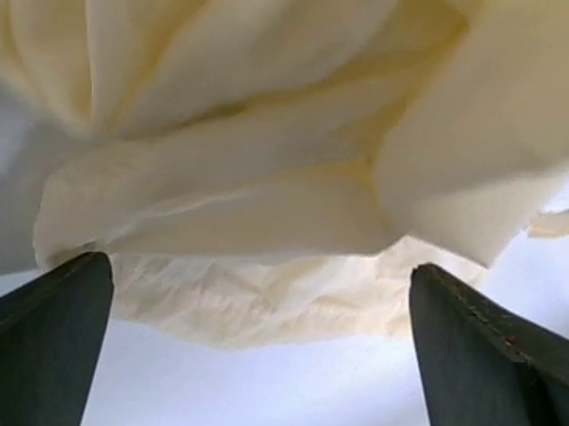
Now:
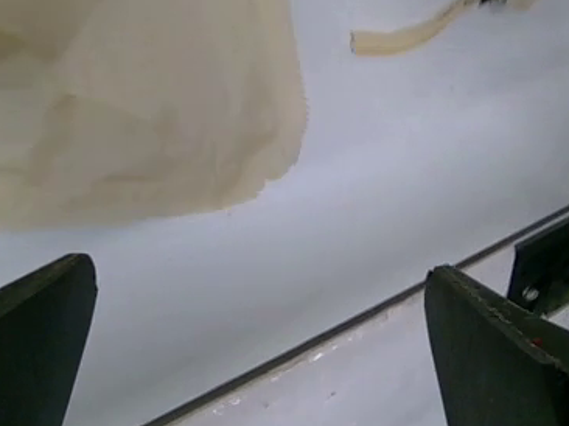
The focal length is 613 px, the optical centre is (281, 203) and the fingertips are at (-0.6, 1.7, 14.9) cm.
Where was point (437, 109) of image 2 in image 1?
[559, 279]
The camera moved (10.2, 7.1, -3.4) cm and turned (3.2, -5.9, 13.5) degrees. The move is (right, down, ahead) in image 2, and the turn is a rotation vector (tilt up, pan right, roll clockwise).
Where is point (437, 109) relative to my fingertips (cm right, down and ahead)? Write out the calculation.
Match in image 1: (559, 279)
Lens distortion: small
Corrected for the turn = (559, 279) rotated by (-3.2, 5.9, -13.5) degrees = (656, 240)
Shift in x = 656 − 437 = 219 px
Pixels from centre = 656 − 281 = 375 px
Depth = (focal length × move right − pixels from centre × move ahead) / shift = (613 × 10.2 − 375 × (-3.4)) / 219 = (6252.6 − (-1275)) / 219 = 7527.6 / 219 = 34.4 cm
Right of the camera = (x − centre x) × depth / focal length = (437 − 281) × 34.4 / 613 = 8.8 cm
Down from the camera = (y − centre y) × depth / focal length = (109 − 203) × 34.4 / 613 = -5.3 cm
Offset = (right, down, depth) − fingertips = (8.8, -5.3, 34.4) − (-0.6, 1.7, 14.9) = (9.4, -7.0, 19.5) cm
Between the fingers? no
